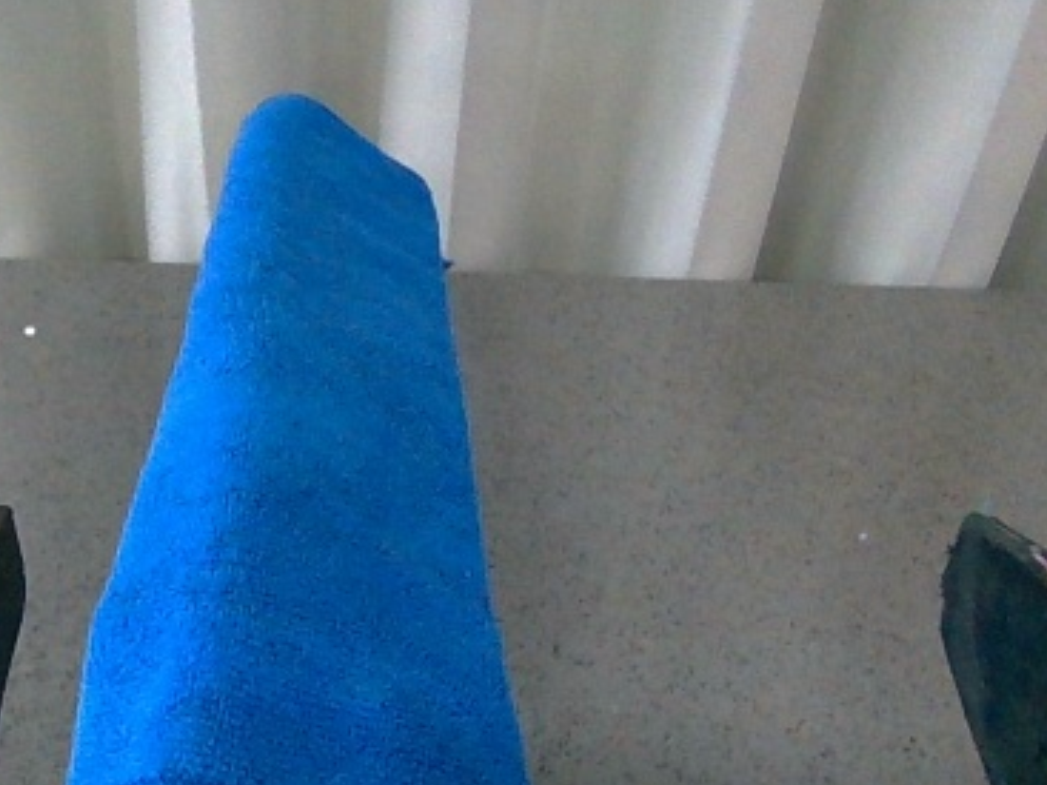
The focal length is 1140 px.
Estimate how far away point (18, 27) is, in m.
0.65
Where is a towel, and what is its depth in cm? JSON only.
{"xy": [300, 766], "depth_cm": 24.1}
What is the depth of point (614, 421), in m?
0.59
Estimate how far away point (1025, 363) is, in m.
0.66
